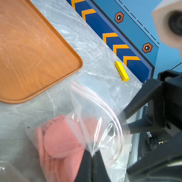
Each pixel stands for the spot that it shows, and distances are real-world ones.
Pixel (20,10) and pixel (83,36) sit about 211 mm from each other.
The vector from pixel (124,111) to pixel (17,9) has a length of 366 mm.
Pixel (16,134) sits 152 mm from the camera.
